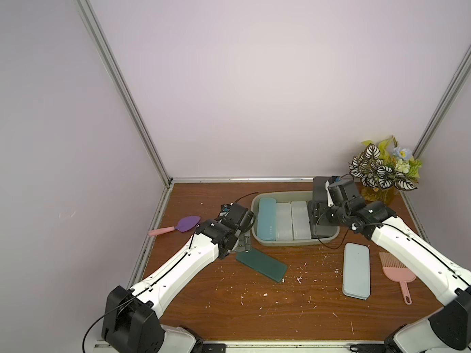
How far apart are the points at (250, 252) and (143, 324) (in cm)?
57.3
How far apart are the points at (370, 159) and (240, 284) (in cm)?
68.2
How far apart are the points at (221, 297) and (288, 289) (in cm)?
24.0
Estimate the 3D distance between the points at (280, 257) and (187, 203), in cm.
51.0
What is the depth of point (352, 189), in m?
0.599
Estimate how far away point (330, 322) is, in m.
0.821
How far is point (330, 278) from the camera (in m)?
0.915
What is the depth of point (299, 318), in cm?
82.8
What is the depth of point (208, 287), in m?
0.901
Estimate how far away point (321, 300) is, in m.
0.865
